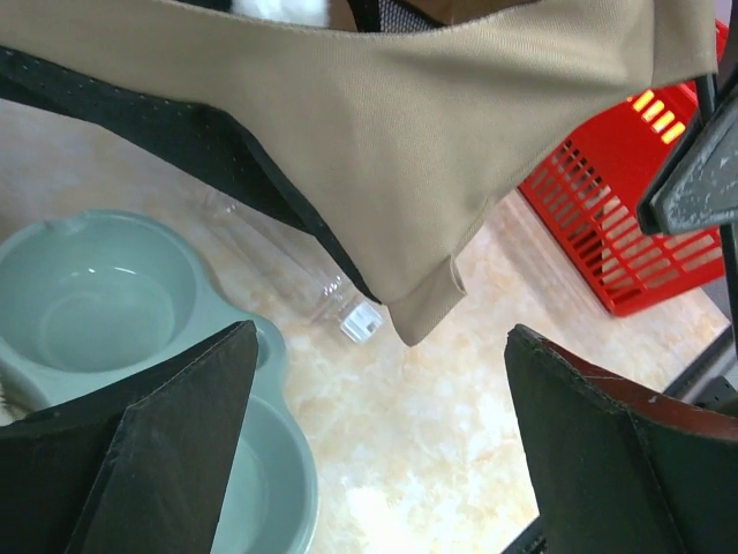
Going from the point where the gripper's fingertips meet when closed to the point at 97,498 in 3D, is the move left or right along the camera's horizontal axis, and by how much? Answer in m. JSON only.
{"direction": "left", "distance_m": 0.043}

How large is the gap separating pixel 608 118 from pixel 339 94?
1.516 feet

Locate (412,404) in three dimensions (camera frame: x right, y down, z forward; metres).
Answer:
(0.034, 0.115, 0.409)

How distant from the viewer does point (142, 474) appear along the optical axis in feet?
0.264

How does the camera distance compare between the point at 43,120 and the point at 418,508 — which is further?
the point at 43,120

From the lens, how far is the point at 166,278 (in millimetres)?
356

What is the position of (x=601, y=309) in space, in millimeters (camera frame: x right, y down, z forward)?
(298, 42, 590)

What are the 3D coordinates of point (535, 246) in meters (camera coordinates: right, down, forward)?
(0.216, -0.042, 0.604)

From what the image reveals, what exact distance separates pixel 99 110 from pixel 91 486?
0.547ft

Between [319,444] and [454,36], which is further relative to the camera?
[319,444]

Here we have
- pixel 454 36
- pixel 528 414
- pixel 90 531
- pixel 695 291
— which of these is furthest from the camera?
pixel 695 291

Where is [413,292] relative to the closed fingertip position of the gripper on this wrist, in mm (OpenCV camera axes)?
(17, -12, 59)

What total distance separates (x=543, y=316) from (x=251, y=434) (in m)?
0.369

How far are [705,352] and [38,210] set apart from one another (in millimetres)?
811

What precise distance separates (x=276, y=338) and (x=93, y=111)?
0.192 meters

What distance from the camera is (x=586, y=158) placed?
1.798 ft

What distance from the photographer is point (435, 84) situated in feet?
0.530

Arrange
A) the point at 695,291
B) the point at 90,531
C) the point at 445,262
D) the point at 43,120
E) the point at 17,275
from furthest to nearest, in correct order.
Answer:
the point at 695,291 → the point at 43,120 → the point at 17,275 → the point at 445,262 → the point at 90,531

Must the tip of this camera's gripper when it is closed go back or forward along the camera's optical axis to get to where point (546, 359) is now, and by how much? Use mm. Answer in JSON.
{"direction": "back", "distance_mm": 38}

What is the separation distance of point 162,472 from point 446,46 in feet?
0.486

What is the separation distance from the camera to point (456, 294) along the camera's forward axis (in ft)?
0.625

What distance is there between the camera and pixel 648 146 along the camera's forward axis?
0.482 m

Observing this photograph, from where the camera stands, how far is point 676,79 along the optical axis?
16.0 cm

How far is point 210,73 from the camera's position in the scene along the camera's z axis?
0.555 ft

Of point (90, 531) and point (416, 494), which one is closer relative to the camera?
point (90, 531)

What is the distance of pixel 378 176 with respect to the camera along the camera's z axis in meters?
0.178

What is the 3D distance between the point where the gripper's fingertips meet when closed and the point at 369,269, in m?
0.062
